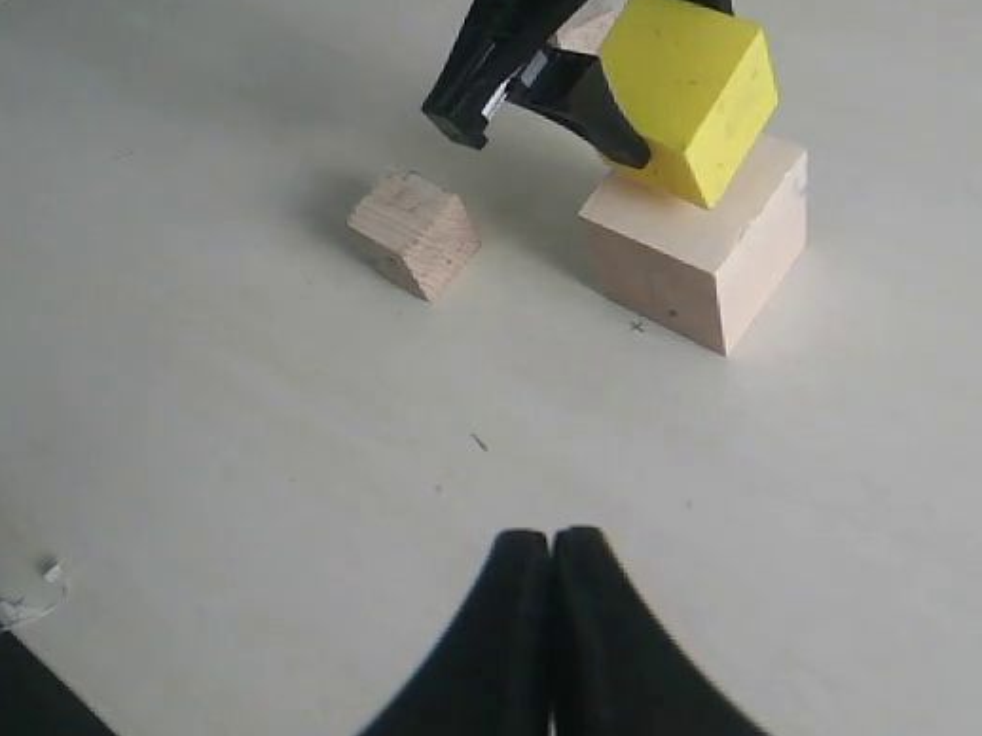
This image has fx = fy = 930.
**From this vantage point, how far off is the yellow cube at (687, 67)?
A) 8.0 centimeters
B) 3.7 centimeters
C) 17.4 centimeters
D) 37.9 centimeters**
D

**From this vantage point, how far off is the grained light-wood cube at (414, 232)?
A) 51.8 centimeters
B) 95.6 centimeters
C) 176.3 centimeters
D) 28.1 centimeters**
A

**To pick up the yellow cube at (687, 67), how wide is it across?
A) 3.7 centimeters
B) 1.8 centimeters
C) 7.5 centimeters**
C

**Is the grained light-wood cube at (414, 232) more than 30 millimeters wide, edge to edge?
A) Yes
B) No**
A

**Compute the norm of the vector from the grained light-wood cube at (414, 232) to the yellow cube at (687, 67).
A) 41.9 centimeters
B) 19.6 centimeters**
B

